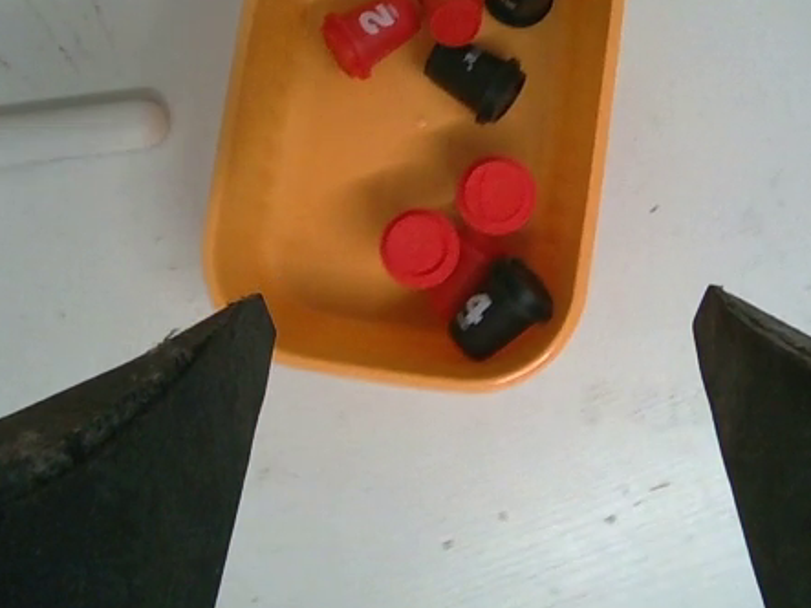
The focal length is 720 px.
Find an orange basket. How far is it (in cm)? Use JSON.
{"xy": [326, 154], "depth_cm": 36.8}
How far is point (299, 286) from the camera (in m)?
0.362
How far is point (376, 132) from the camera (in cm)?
36.9
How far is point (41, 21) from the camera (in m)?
0.374
